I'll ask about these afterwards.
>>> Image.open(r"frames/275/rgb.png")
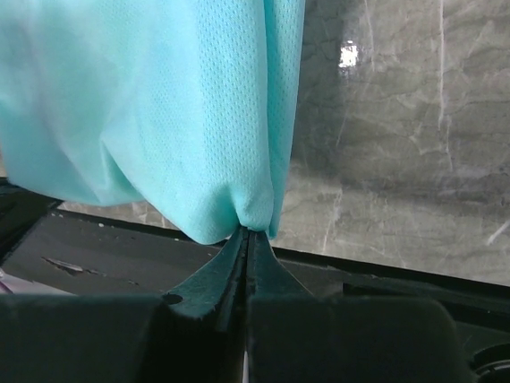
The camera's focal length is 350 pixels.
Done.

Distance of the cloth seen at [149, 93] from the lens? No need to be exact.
157 mm
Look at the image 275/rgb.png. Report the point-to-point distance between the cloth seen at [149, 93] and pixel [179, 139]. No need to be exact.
27 mm
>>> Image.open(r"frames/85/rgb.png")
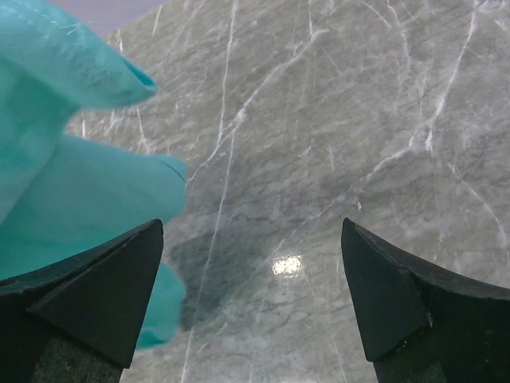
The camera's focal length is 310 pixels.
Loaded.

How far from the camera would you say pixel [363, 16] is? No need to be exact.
374 mm
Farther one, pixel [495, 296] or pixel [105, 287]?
pixel [105, 287]
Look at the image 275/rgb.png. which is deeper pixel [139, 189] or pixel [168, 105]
pixel [139, 189]
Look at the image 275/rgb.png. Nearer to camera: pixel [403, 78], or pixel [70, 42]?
pixel [403, 78]
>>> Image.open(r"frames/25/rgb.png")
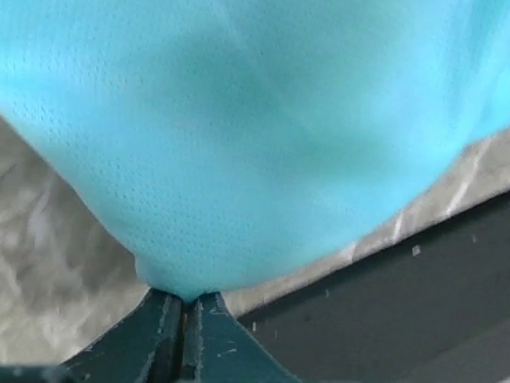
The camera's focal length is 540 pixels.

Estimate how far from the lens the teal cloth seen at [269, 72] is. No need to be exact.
126 mm
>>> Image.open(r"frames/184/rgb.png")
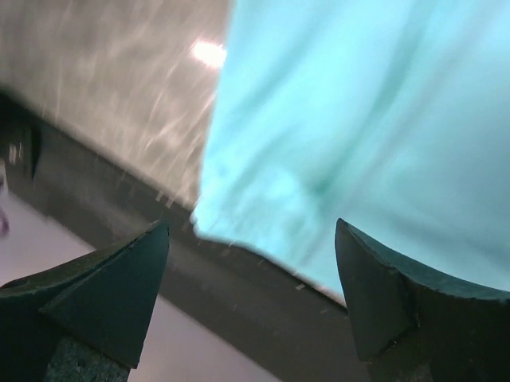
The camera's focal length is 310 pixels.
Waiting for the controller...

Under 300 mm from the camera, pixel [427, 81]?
yes
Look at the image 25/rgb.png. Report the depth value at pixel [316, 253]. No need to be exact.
149 mm
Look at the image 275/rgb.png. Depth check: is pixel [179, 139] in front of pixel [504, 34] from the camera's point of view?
no
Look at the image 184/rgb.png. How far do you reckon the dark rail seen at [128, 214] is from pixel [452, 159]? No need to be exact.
269 mm
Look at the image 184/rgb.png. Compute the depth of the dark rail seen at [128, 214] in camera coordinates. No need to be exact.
299 mm
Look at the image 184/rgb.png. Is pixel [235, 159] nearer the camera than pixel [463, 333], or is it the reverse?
pixel [463, 333]
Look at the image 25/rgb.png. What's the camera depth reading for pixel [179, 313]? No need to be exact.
108 mm
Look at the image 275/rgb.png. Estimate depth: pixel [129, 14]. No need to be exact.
153 mm
